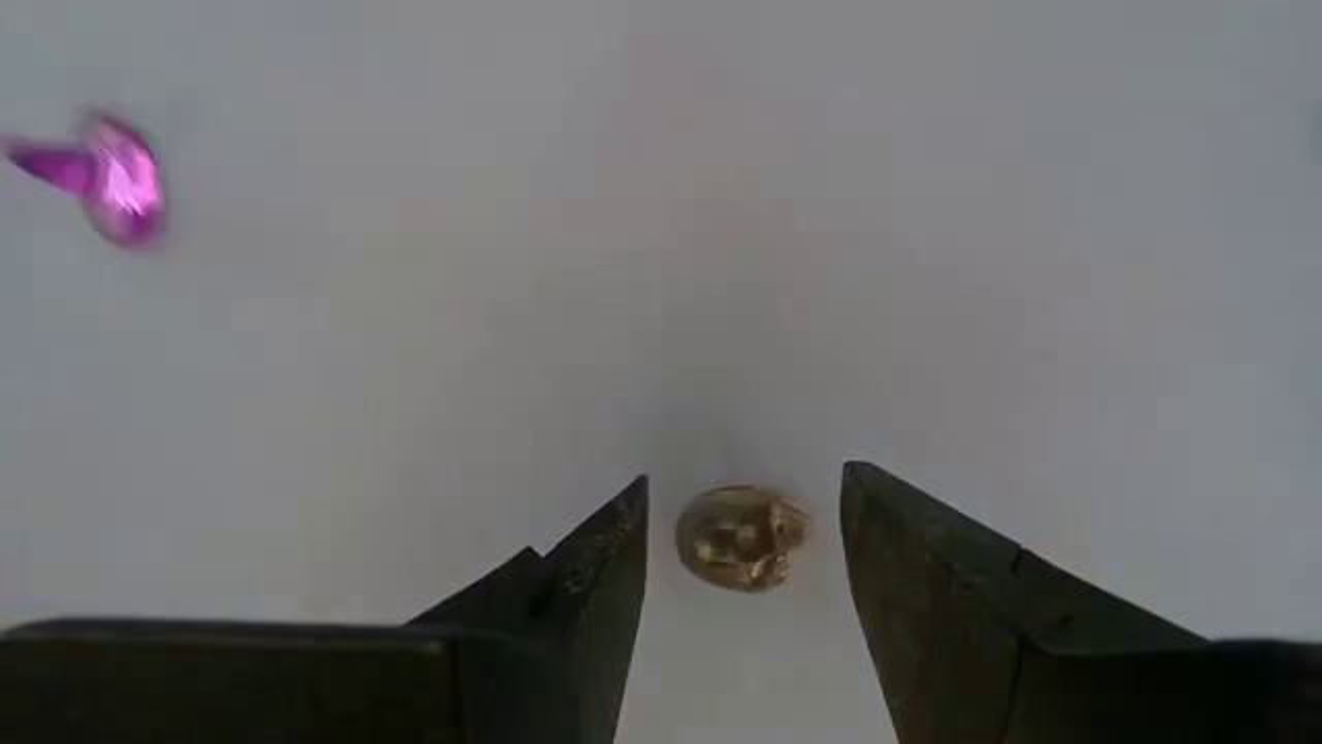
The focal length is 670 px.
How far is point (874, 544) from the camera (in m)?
0.089
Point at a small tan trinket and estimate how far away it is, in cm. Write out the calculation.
Pixel: (742, 540)
Endpoints: (686, 508), (788, 559)
Size in the image = √((788 - 686)² + (559 - 508)²) = 114 px
True size ≈ 2.1 cm
Distance from the camera = focal length × true size / size in the image = 670 × 2.1 / 114 = 12.3 cm
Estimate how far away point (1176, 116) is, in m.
0.125
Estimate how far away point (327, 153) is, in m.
0.126
